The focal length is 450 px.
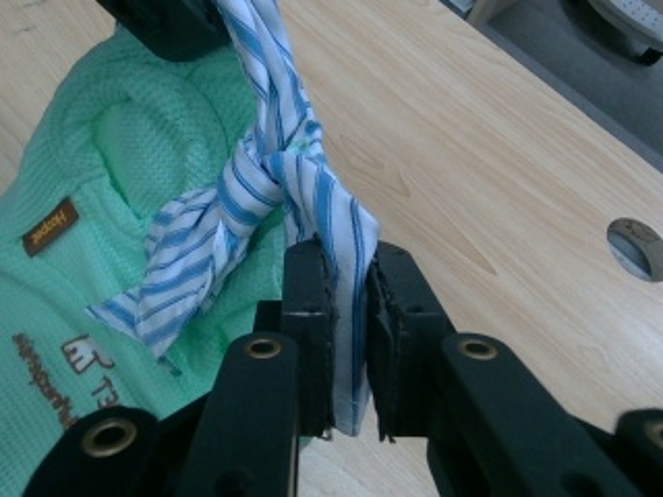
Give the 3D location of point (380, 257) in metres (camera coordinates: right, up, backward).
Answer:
(0.009, -0.002, -0.085)

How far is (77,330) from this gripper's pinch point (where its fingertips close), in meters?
0.093

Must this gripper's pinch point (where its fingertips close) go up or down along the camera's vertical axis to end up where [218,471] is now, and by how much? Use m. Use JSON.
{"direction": "down", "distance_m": 0.017}

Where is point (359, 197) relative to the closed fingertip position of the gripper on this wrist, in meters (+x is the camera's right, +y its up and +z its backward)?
(0.015, 0.038, -0.169)

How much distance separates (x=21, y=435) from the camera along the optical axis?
0.135m

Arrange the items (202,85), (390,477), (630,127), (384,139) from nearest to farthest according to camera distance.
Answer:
(202,85), (390,477), (384,139), (630,127)

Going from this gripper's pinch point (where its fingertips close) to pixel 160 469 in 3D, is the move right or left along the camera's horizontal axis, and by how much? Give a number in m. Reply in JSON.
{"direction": "left", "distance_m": 0.024}

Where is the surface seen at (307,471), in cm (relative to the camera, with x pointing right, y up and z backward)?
(-1.1, -10.2, -20.4)

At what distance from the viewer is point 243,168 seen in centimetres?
9.5

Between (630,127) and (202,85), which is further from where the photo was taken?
(630,127)

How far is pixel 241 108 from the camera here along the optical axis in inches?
5.19

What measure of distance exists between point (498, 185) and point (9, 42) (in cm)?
33.3

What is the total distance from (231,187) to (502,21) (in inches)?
60.07

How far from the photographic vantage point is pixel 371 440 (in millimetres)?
218

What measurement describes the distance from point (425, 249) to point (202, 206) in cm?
19.5

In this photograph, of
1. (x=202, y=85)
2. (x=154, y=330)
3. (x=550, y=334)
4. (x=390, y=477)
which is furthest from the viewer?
(x=550, y=334)

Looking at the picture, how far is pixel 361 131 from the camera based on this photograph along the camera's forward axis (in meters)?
0.307

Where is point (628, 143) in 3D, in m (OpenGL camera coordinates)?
(0.784, 0.277, -1.228)

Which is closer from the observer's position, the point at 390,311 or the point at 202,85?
the point at 390,311

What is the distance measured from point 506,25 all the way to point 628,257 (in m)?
1.276

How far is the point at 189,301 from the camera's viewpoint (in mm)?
97

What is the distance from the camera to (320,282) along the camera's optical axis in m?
0.076

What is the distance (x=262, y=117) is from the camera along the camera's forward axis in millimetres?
104

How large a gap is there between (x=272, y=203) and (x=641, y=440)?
0.072m

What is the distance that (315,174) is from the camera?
8.7 cm

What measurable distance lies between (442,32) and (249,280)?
349 mm

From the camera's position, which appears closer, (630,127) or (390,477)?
(390,477)
